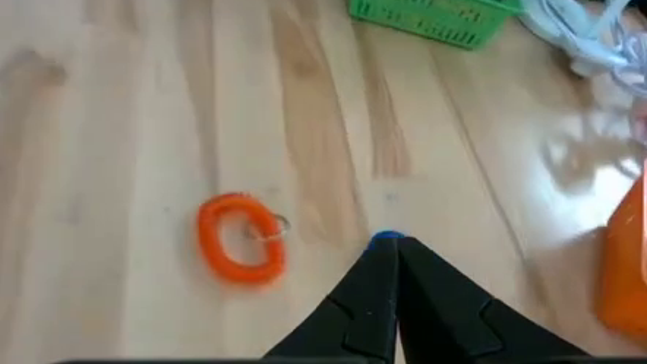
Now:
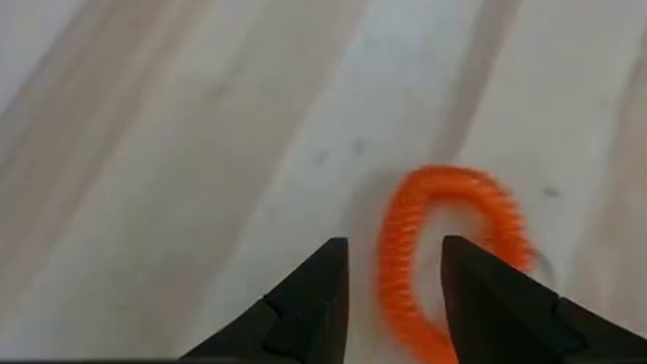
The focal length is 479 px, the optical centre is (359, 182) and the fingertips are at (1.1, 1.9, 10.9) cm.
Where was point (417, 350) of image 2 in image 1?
[244, 280]
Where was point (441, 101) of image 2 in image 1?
[199, 171]
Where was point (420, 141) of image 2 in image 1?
[198, 193]
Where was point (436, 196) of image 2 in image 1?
[218, 212]
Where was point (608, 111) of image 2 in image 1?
[282, 145]
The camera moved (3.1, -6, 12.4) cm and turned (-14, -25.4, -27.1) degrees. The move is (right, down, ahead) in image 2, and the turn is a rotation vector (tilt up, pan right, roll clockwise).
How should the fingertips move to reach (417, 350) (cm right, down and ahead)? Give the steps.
Same point in image 1: (244, 280)
Lens distortion: small
With the camera's turn undone = (244, 280) rotated by (14, 25.4, 27.1) degrees = (449, 152)
Shift in y = 152 − 350 = -198 px
Pixels from centre = 152 − 182 = -30 px
Depth = (focal length × move down − pixels from centre × move ahead) ÷ shift = (479 × (-6) − (-30) × 12.4) ÷ (-198) = (-2874 − (-372)) ÷ (-198) = -2502 ÷ (-198) = 12.6 cm
Right of the camera = (x − centre x) × depth ÷ focal length = (417 − 359) × 12.6 ÷ 479 = 1.5 cm
Down from the camera = (y − centre y) × depth ÷ focal length = (350 − 182) × 12.6 ÷ 479 = 4.4 cm
From the fingertips = (right, down, depth) − fingertips = (1.5, 4.4, 12.6) − (1.1, 1.9, 10.9) = (0.4, 2.5, 1.7) cm
Between the fingers? no
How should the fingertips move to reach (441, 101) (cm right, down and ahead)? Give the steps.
Same point in image 1: (199, 171)
Lens distortion: small
With the camera's turn undone = (199, 171) rotated by (14, 25.4, 27.1) degrees = (459, 33)
Shift in y = 33 − 101 = -68 px
Pixels from centre = 33 − 182 = -149 px
Depth = (focal length × move down − pixels from centre × move ahead) ÷ shift = (479 × (-6) − (-149) × 12.4) ÷ (-68) = (-2874 − (-1847.6)) ÷ (-68) = -1026.4 ÷ (-68) = 15.1 cm
Right of the camera = (x − centre x) × depth ÷ focal length = (441 − 359) × 15.1 ÷ 479 = 2.6 cm
Down from the camera = (y − centre y) × depth ÷ focal length = (101 − 182) × 15.1 ÷ 479 = -2.6 cm
From the fingertips = (right, down, depth) − fingertips = (2.6, -2.6, 15.1) − (1.1, 1.9, 10.9) = (1.5, -4.5, 4.2) cm
Between the fingers? no
